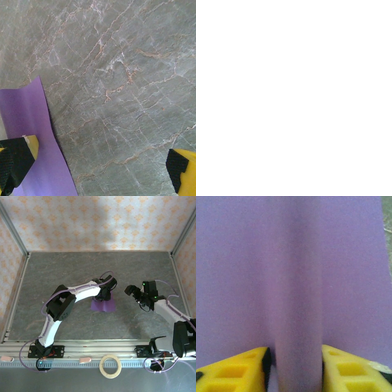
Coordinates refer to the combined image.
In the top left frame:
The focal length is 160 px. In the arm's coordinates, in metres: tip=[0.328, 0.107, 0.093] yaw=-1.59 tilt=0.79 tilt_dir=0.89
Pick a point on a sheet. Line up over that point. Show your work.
Sheet: pixel (26, 110)
Where the gripper would land: (138, 133)
Gap right in the picture ≈ -0.190 m
Gap up in the picture ≈ 0.012 m
Picture right, in the arm's axes = (cos(yaw), sin(yaw)) = (cos(-1.59), sin(-1.59)) = (-0.019, -1.000)
Picture up, in the arm's axes = (-sin(yaw), cos(yaw)) = (1.000, -0.019)
Move = gap right × picture right + gap up × picture up = -0.190 × (-0.019, -1.000) + 0.012 × (1.000, -0.019) = (0.016, 0.190) m
Goal = tip + move = (0.328, 0.107) + (0.016, 0.190) = (0.344, 0.297) m
Length of the move = √(0.016² + 0.190²) = 0.191 m
Lined up to begin with (within 0.02 m)? 0.191 ≥ 0.02, so no
